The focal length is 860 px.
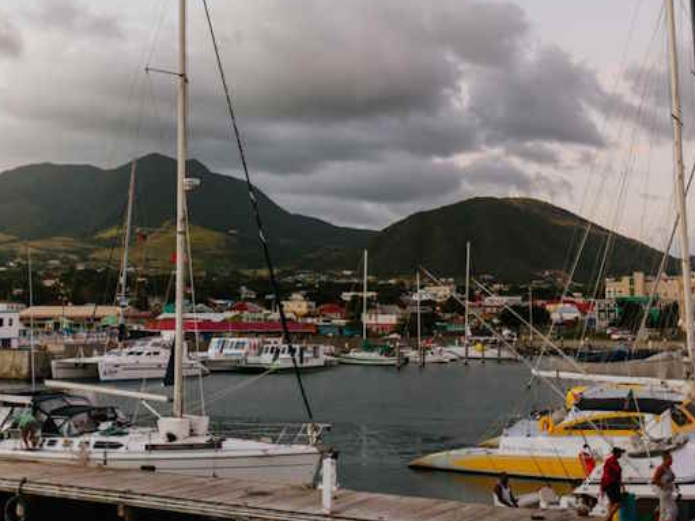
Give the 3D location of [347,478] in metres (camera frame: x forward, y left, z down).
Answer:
(35.87, 0.00, 9.04)

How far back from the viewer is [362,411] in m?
62.1

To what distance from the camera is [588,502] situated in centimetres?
2006

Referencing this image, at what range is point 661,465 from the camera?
18267 millimetres

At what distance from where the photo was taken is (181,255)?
28.3m

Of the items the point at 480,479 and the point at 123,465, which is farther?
the point at 480,479

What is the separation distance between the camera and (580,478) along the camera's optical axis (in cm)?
3136

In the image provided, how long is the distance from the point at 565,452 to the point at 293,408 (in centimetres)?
3514

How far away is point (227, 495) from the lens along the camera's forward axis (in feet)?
74.3

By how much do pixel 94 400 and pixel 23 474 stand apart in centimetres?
4267

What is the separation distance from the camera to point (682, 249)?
30.8m

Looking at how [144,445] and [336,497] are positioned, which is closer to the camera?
[336,497]

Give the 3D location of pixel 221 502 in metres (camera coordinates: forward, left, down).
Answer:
(22.00, 3.21, 6.15)

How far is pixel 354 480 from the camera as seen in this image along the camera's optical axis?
3524cm

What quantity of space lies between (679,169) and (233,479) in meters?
19.3

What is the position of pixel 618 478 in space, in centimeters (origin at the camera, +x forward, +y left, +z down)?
(1860, -587, 472)

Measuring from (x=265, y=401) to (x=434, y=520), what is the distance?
51.2 meters

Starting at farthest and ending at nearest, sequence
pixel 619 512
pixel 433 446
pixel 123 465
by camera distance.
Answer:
pixel 433 446, pixel 123 465, pixel 619 512

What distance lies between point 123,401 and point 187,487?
47205 mm

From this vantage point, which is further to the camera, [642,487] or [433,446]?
[433,446]

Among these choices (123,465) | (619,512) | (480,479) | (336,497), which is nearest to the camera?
(619,512)

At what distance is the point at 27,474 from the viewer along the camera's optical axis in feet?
85.4

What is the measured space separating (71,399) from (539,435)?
17.4 m
